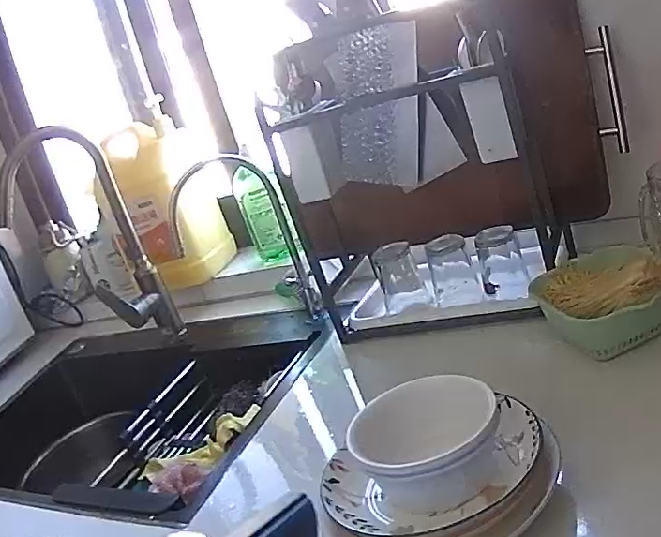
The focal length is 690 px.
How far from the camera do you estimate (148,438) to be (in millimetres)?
936

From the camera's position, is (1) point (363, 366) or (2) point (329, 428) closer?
(2) point (329, 428)

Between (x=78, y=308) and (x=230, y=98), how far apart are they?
22.04 inches

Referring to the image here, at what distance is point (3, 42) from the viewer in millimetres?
1341

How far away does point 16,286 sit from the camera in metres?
1.386

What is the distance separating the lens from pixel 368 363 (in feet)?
2.638

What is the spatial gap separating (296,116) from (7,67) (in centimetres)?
95.0

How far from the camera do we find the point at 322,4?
2.353 ft

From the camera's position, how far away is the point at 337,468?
1.833 feet

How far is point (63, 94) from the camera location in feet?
4.453

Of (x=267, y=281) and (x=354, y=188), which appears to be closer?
(x=354, y=188)

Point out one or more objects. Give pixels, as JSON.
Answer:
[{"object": "bowl", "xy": [427, 436]}, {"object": "plates", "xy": [503, 484]}]

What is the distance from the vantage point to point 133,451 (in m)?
0.908

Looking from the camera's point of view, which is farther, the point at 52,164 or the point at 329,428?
the point at 52,164

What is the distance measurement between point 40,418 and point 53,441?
50 millimetres

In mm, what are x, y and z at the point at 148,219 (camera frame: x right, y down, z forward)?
(-309, -84, 1142)

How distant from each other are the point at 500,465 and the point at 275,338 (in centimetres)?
51.2

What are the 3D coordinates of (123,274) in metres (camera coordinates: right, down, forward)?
(-0.408, 0.005, 1.315)
